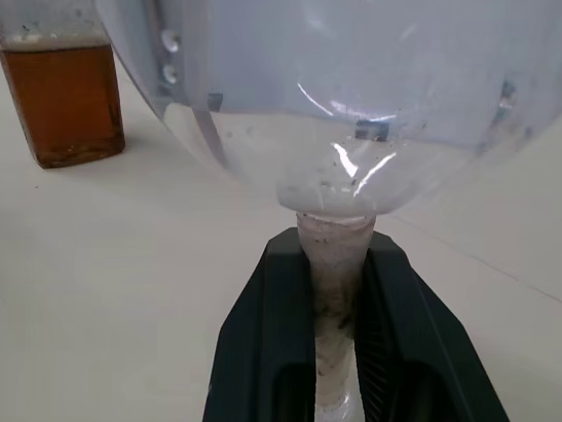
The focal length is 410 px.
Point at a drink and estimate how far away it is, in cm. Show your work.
Location: (75, 82)
Opposite edges: (55, 50), (71, 164)
Size in the image = sqrt((71 - 55)^2 + (164 - 50)^2) = 115 px
Real size ≈ 6.6 cm
Distance from the camera = focal length * real size / size in the image = 410 * 6.6 / 115 = 23.5 cm
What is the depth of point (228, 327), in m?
0.063
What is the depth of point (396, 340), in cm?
6.1
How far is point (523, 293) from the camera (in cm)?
17.4
